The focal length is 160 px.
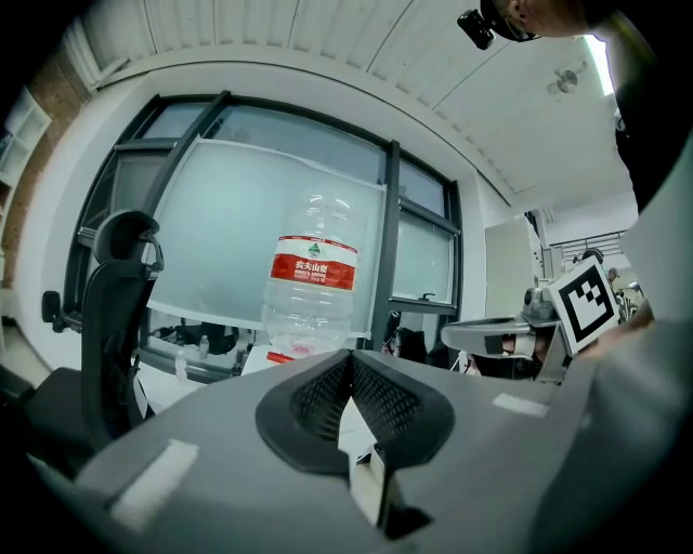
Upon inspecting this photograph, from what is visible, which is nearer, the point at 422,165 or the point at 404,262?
the point at 404,262

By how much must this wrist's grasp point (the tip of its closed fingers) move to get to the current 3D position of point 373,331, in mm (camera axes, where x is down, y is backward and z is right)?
(331, -962, 160)

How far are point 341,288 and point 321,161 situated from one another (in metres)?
1.195

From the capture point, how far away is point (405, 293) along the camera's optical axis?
48.42 inches

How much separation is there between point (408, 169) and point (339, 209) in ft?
5.022

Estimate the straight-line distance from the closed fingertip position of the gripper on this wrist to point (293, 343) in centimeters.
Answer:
26.3

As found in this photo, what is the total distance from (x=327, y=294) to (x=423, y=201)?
61.68 inches

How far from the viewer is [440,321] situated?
1.401 metres

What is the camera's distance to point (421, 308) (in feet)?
4.002

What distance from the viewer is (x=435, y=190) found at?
1.553 meters

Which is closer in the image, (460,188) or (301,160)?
(301,160)

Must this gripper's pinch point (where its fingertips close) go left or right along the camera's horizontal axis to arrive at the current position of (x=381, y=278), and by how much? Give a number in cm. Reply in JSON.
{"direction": "right", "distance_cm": 22.2}

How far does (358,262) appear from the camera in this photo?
39.9 cm

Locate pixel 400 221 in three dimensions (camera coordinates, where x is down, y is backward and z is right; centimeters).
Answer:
(-44.2, -127.2, 42.3)

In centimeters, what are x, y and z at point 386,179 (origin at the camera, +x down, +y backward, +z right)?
(-83.3, -128.2, 32.6)

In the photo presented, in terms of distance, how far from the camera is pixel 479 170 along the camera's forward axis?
56.34 inches

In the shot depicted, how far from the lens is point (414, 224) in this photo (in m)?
1.329

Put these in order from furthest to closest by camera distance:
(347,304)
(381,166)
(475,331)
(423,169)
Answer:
(423,169) → (381,166) → (347,304) → (475,331)

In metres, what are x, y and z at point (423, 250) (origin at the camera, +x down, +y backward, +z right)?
(-0.216, -1.347, 0.658)

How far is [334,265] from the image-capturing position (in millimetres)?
340

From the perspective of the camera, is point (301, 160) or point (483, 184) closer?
point (301, 160)

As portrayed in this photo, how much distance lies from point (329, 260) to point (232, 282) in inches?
32.01

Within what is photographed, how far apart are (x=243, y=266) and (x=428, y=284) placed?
4.578ft

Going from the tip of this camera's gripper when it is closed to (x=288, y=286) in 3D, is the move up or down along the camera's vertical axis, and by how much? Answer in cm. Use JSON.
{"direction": "up", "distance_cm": 3.1}

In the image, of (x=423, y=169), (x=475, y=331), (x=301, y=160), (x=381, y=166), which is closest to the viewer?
(x=475, y=331)

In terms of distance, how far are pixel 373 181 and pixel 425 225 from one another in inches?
23.93

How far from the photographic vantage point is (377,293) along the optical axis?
43.88 inches
